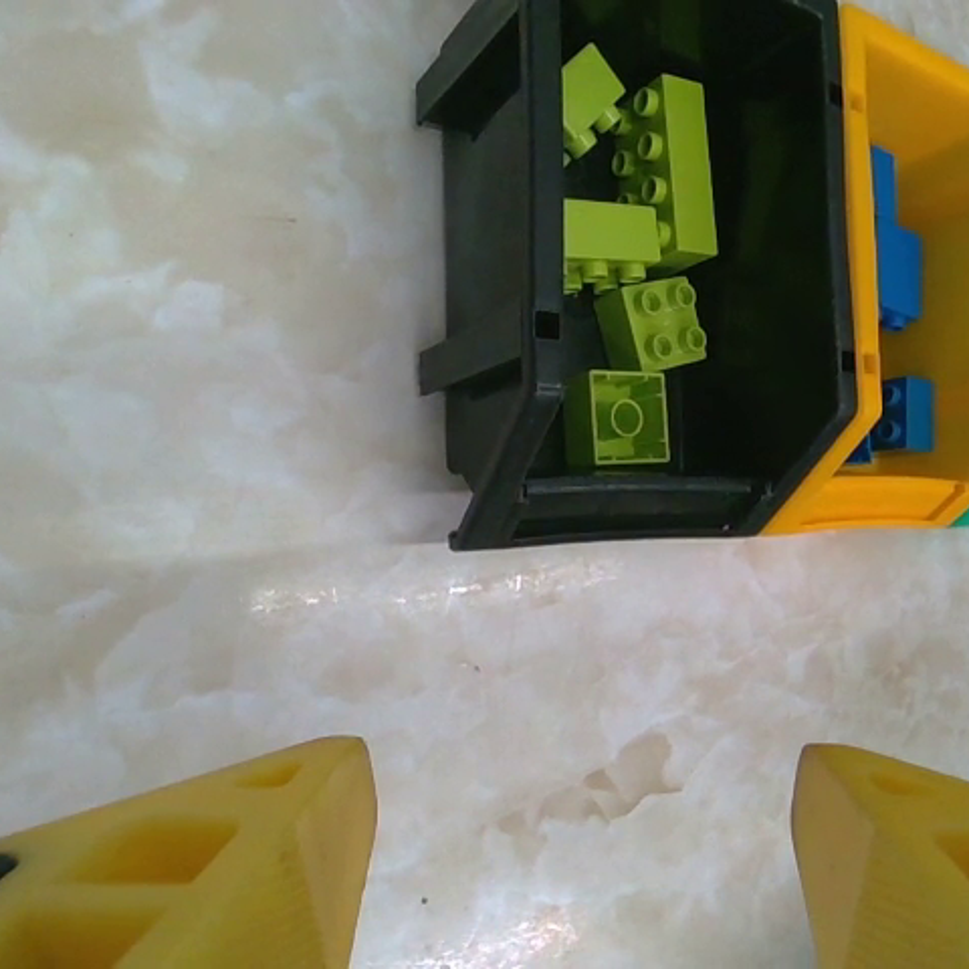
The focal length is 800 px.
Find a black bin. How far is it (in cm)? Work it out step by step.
Position in the image: (756, 412)
Edge pixels: (447, 276), (847, 257)
Span in the image = √((847 − 447)² + (276 − 257)²) = 400 px
Actual span ≈ 12.9 cm
Distance from the camera = focal length × actual span / span in the image = 800 × 12.9 / 400 = 25.8 cm
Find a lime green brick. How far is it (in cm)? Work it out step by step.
Position in the image: (616, 412)
Edge pixels: (566, 421), (665, 415)
Span in the image = √((665 − 566)² + (421 − 415)²) = 99 px
Actual span ≈ 3.5 cm
Distance from the camera = focal length × actual span / span in the image = 800 × 3.5 / 99 = 28.3 cm
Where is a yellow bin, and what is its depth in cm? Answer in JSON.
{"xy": [957, 130], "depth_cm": 32.4}
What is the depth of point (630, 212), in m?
0.266
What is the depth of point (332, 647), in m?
0.240
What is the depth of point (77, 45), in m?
0.211
